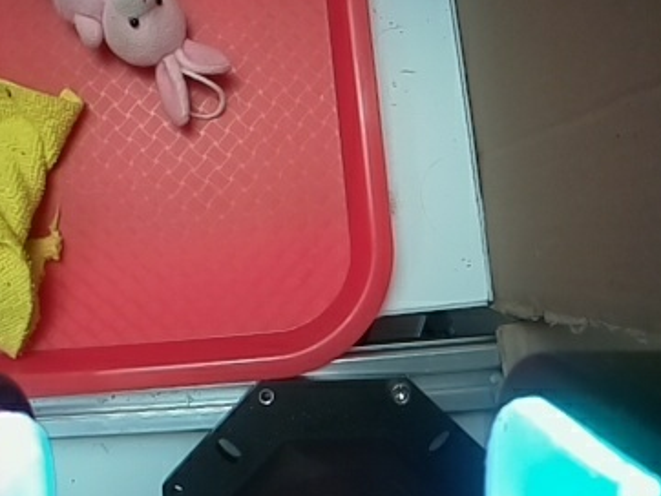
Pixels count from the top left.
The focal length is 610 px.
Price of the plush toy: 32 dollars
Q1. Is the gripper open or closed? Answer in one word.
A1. Open

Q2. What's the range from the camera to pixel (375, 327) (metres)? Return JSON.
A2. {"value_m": 0.309}

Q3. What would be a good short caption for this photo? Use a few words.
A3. Pink plush toy and yellow cloth on a red tray

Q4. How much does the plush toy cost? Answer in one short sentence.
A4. The plush toy costs 32 dollars.

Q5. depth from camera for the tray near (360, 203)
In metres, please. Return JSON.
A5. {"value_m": 0.295}

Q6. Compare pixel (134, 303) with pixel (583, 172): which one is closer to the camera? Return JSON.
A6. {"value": "pixel (583, 172)"}

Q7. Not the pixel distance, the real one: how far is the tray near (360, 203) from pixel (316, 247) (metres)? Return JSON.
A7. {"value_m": 0.030}

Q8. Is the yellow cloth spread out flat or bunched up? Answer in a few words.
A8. Bunched up

